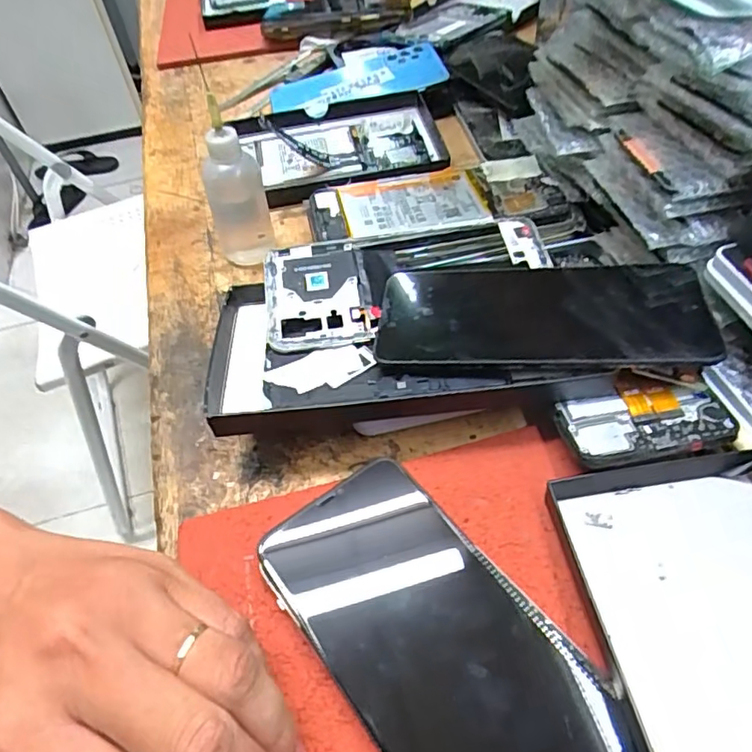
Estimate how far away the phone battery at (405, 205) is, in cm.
37.5
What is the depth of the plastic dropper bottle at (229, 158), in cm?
36.7
